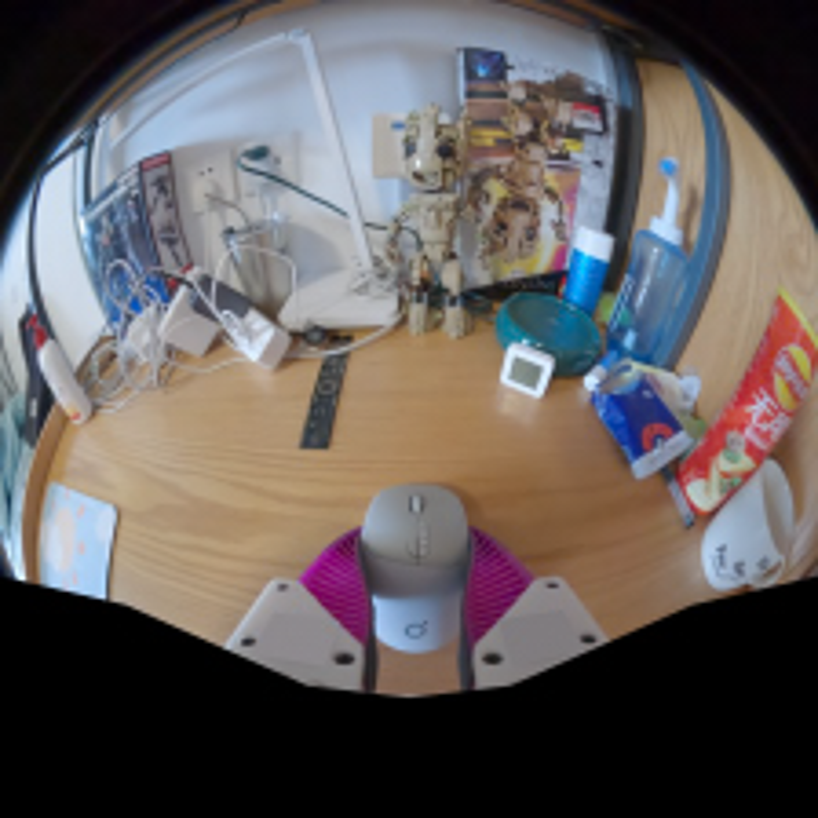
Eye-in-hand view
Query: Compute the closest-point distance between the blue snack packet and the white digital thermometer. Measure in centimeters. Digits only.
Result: 4.4
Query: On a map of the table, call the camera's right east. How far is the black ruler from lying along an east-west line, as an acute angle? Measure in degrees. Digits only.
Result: 90
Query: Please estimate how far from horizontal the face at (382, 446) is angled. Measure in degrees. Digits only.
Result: 0
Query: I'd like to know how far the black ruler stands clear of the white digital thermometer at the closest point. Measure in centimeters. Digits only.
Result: 15.2
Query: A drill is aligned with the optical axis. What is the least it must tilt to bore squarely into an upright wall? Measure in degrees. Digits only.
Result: 48
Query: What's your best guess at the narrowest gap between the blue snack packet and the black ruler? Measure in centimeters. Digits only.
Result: 23.5
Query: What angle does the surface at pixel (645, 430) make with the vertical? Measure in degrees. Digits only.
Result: 76
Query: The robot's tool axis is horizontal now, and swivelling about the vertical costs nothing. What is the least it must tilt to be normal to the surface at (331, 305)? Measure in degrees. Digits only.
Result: 87
